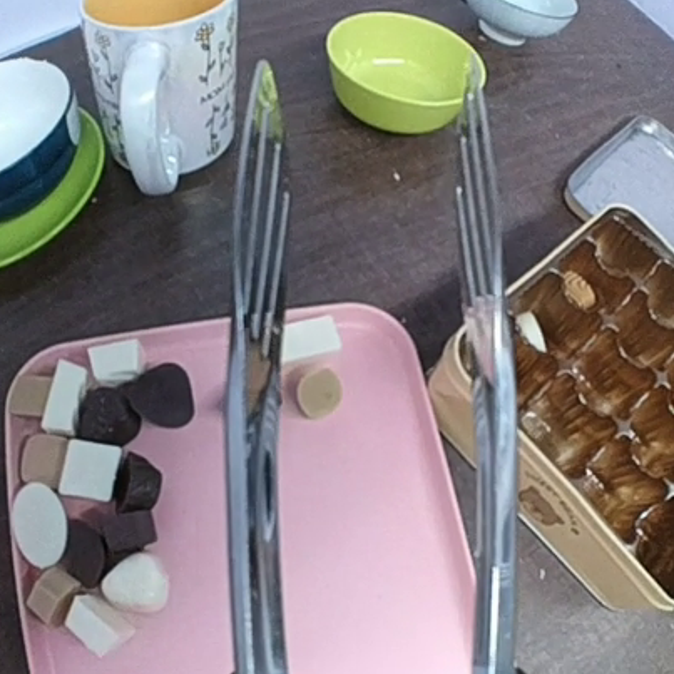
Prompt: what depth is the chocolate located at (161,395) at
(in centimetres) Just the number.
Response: 26.0

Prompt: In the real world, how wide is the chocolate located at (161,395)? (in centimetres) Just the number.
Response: 2.9

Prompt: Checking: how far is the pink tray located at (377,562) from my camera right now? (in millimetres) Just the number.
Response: 270

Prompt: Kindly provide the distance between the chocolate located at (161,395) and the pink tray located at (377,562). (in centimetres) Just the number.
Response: 13.3

